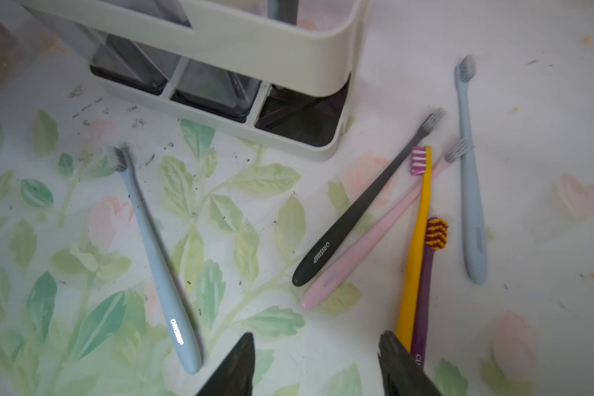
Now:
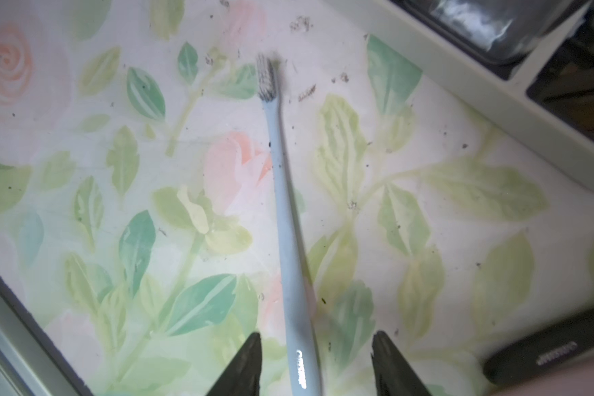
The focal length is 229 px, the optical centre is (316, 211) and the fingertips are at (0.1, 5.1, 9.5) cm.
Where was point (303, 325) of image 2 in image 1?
[176, 303]
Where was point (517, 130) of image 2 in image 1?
[267, 144]
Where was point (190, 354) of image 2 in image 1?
[98, 366]
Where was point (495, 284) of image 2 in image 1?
[287, 229]
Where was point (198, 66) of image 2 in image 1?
[73, 164]
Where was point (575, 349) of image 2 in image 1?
[330, 246]
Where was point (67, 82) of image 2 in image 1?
out of view
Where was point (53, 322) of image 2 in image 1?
out of view
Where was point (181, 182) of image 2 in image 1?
[72, 242]
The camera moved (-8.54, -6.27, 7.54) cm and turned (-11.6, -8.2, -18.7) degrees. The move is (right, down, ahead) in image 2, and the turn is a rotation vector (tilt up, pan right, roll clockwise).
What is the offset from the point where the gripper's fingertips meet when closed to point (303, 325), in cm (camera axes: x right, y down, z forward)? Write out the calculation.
Match in image 1: (176, 303)
Lens distortion: small
With the camera's turn undone = (176, 303) rotated by (11.6, 8.2, 18.7) degrees = (209, 210)
Disparity in y = 210 - 325 = -115 px
Pixels from centre = 210 - 211 = -1 px
Depth = (focal length * move down - pixels from centre * move ahead) / disparity = (229 * (-6.27) - (-1) * 7.54) / (-115) = (-1435.83 - (-7.54)) / (-115) = -1428.29 / (-115) = 12.4 cm
Right of the camera ~ -0.7 cm
Down from the camera ~ 5.8 cm
Offset = (right, down, depth) - fingertips = (-0.7, 5.8, 12.4) - (0.1, 5.1, 9.5) = (-0.8, 0.7, 2.9) cm
If I closed now, would that point be between the fingertips? no
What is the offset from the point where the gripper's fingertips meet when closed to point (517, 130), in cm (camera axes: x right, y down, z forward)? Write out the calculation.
Match in image 1: (267, 144)
Lens distortion: small
With the camera's turn undone = (267, 144) rotated by (11.6, 8.2, 18.7) degrees = (331, 84)
Disparity in x = 331 - 517 = -186 px
Pixels from centre = 331 - 316 = 15 px
Depth = (focal length * move right - pixels from centre * move ahead) / disparity = (229 * (-8.54) - 15 * 7.54) / (-186) = (-1955.66 - 113.1) / (-186) = -2068.76 / (-186) = 11.1 cm
Right of the camera ~ 9.8 cm
Down from the camera ~ -3.7 cm
Offset = (right, down, depth) - fingertips = (9.8, -3.7, 11.1) - (0.1, 5.1, 9.5) = (9.7, -8.8, 1.6) cm
If I closed now, would that point be between the fingertips? no
